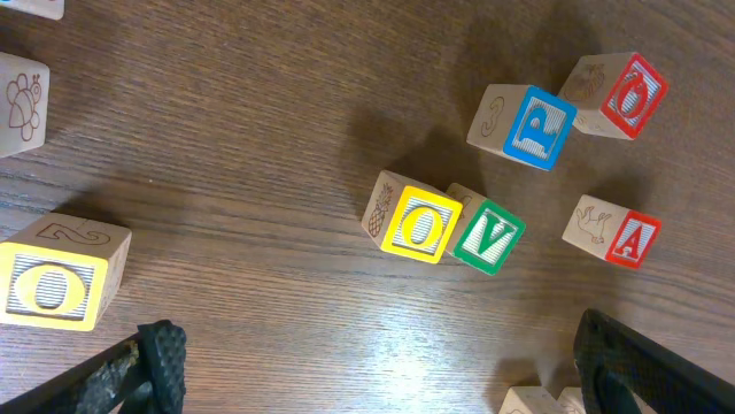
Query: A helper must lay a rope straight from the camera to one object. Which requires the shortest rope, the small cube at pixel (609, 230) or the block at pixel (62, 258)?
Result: the block
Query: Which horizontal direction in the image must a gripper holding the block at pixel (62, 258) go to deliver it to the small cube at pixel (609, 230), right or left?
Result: right
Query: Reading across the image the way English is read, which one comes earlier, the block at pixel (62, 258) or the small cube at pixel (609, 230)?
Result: the block
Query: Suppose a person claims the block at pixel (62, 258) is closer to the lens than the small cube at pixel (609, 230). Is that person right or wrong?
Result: right
